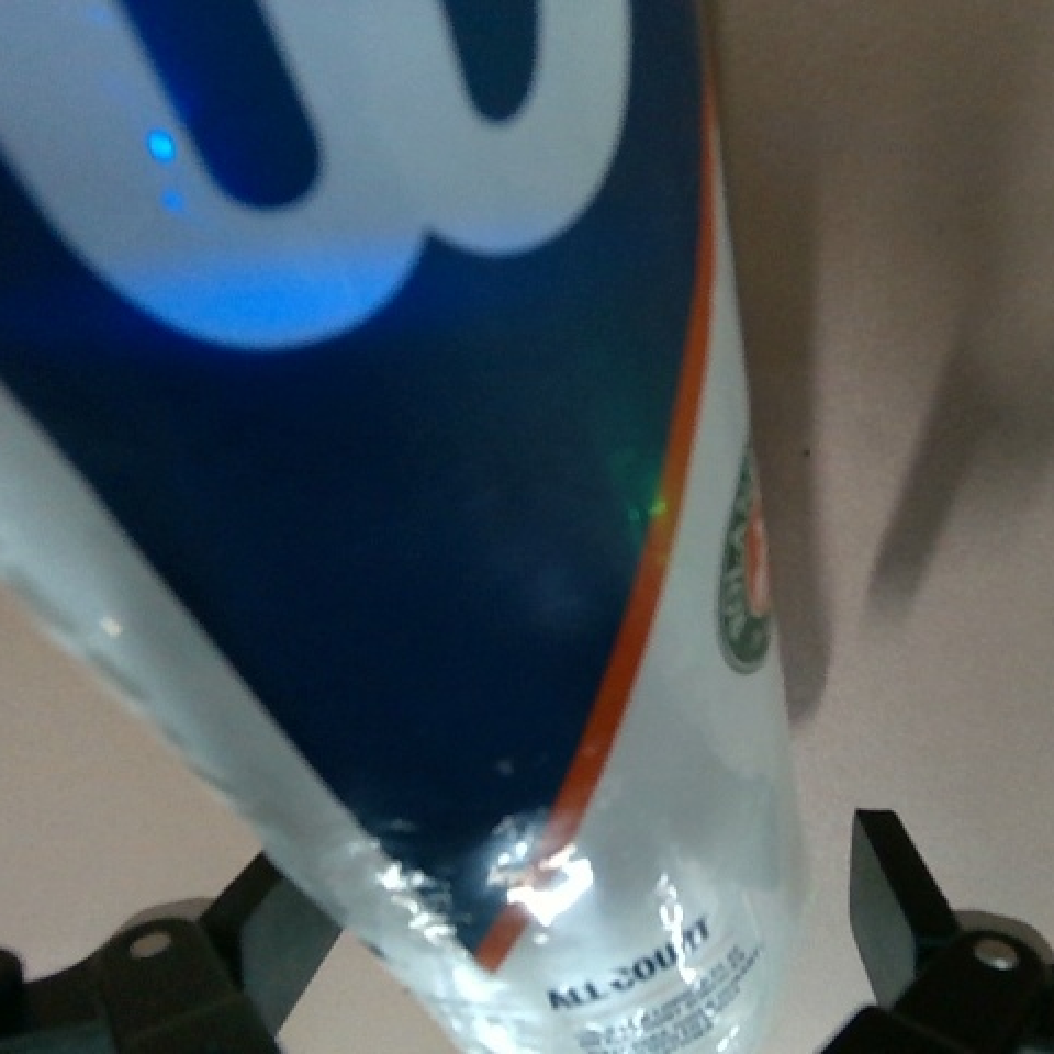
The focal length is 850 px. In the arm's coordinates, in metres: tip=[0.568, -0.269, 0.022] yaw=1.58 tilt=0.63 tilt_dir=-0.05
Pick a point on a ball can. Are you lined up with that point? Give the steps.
Ball can: pixel (449, 503)
Spot straight below the gripper: (612, 721)
Error right in the picture: about -0.003 m
Error up in the picture: about 0.111 m
Picture right, in the arm's axes = (cos(yaw), sin(yaw)) = (cos(1.58), sin(1.58)) = (-0.009, 1.000)
Picture up, in the arm's axes = (-sin(yaw), cos(yaw)) = (-1.000, -0.009)
Move = error right * picture right + error up * picture up = -0.003 * (-0.009, 1.000) + 0.111 * (-1.000, -0.009) = (-0.111, -0.004) m
Goal = tip + move = (0.568, -0.269) + (-0.111, -0.004) = (0.457, -0.273) m
Length of the move = sqrt((-0.111)^2 + (-0.004)^2) = 0.111 m
Lined up (within 0.02 m)? 0.111 >= 0.02, so no
